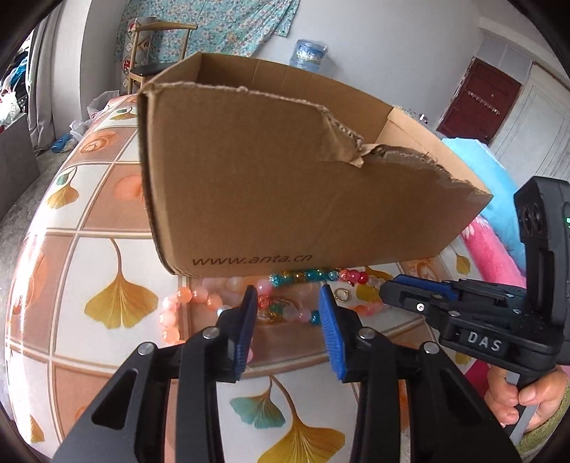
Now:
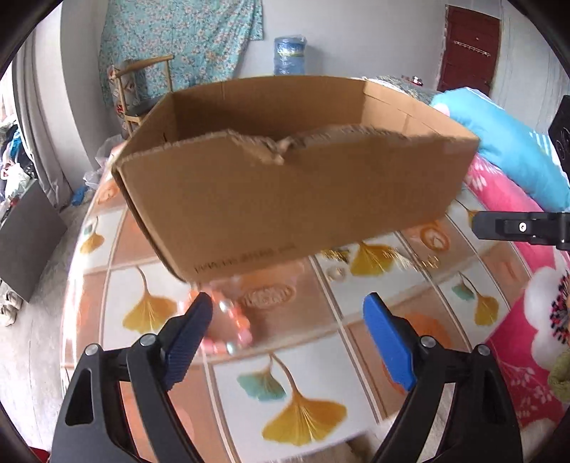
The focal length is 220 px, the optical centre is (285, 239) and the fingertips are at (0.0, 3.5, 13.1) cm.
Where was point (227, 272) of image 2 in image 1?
[228, 271]
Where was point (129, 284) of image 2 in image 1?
[99, 258]
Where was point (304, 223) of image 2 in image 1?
[333, 234]
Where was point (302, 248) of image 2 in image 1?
[315, 260]
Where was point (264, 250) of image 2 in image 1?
[280, 254]
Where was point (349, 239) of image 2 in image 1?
[360, 261]
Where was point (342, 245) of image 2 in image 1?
[352, 265]
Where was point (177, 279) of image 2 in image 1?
[165, 267]
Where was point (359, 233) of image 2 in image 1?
[371, 256]
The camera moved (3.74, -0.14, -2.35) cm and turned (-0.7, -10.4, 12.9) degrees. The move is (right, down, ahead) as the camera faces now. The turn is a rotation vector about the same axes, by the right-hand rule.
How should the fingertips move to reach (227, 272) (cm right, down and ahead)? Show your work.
Match in image 1: (228, 271)
Lens distortion: small
With the camera's turn undone = (228, 271) rotated by (0.7, 10.4, -12.9) degrees = (277, 275)
Disparity in x = 277 - 227 = 50 px
Pixels from centre = 277 - 285 = -8 px
Depth = (focal length * move right - pixels from centre * move ahead) / disparity = (220 * 3.74 - (-8) * (-2.35)) / 50 = (822.8 - 18.8) / 50 = 804 / 50 = 16.1 cm
Right of the camera: about -4.4 cm
Down from the camera: about 2.5 cm
From the fingertips = (right, down, depth) - fingertips = (-4.4, 2.5, 16.1) - (0.0, 3.5, 13.1) = (-4.4, -1.0, 3.0) cm
If I closed now, would that point be between the fingertips? no
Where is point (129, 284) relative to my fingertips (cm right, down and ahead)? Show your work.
Match in image 1: (99, 258)
Lens distortion: noticeable, but triangulation still works here
With the camera's turn undone = (99, 258) rotated by (0.7, 10.4, -12.9) degrees = (166, 285)
Disparity in x = 166 - 129 = 37 px
Pixels from centre = 166 - 285 = -119 px
Depth = (focal length * move right - pixels from centre * move ahead) / disparity = (220 * 3.74 - (-119) * (-2.35)) / 37 = (822.8 - 279.65) / 37 = 543.15 / 37 = 14.7 cm
Right of the camera: about -13.1 cm
Down from the camera: about 3.7 cm
From the fingertips = (right, down, depth) - fingertips = (-13.1, 3.7, 14.7) - (0.0, 3.5, 13.1) = (-13.1, 0.2, 1.6) cm
If I closed now, would that point be between the fingertips? no
